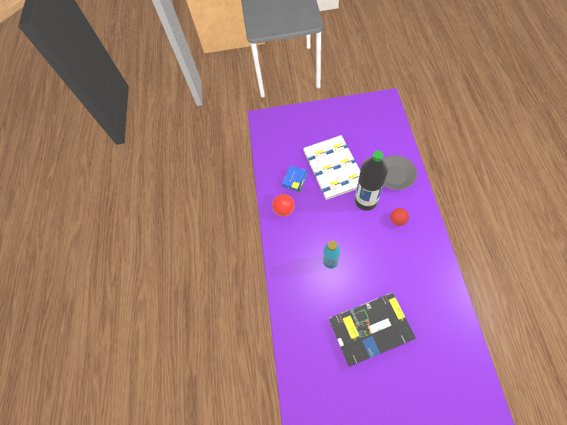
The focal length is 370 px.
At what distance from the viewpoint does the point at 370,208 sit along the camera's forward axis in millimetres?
1382

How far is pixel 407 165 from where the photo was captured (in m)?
1.451

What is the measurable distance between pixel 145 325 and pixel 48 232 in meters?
0.850

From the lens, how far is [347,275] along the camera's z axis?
4.264 feet

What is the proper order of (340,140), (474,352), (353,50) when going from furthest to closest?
(353,50)
(340,140)
(474,352)

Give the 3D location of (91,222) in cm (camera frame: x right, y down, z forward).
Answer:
(-112.4, 6.1, 217.4)

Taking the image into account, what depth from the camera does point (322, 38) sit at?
8.758ft

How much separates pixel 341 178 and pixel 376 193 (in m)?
0.204

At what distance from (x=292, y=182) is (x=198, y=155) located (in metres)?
1.069

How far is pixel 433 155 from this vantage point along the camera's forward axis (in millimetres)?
2181

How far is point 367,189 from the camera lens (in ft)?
4.132

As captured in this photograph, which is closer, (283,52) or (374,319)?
(374,319)

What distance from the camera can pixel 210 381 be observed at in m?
1.754

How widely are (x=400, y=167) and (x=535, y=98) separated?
58.60 inches

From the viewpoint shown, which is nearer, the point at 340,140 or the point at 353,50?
the point at 340,140

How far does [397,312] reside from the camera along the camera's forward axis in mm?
1209

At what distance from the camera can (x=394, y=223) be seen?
1.342 metres

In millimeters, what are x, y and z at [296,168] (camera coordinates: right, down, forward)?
(55, -173, 1469)

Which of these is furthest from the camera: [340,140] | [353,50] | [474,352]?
[353,50]

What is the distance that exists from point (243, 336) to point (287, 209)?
2.659 ft

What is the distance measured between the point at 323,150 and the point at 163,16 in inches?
45.00

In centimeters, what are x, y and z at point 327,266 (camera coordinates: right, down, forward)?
(15.6, 18.8, 129.5)

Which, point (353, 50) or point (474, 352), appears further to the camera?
point (353, 50)
